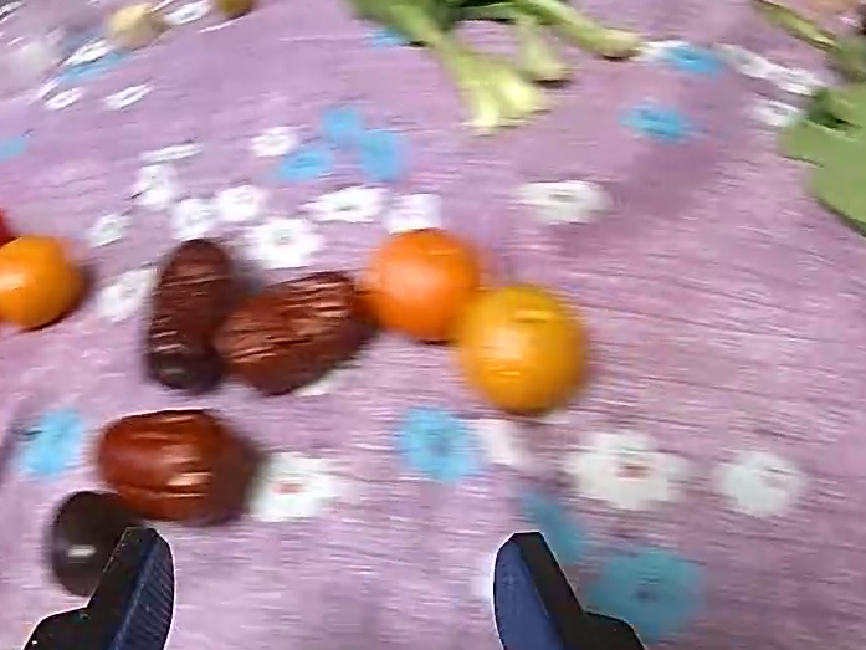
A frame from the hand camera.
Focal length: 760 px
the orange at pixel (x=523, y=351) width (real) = 3 cm
